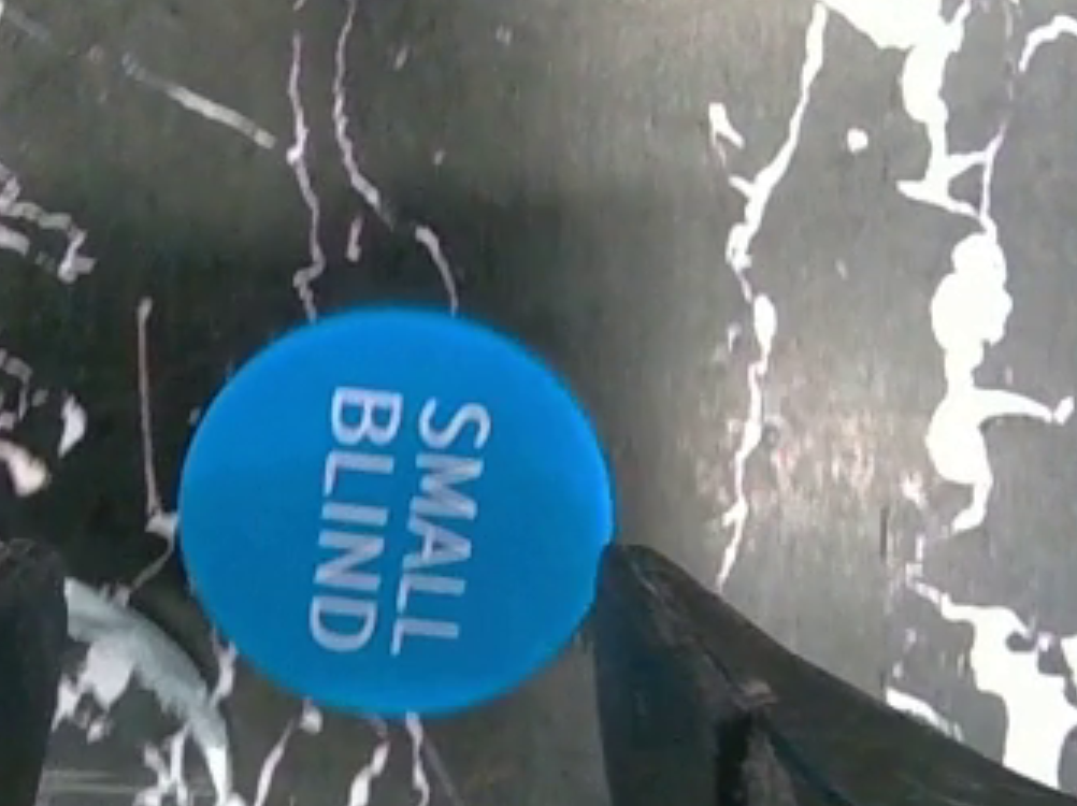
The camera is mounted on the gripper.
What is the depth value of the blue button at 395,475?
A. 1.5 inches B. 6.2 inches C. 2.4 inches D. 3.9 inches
B.
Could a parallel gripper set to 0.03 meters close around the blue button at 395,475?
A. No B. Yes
A.
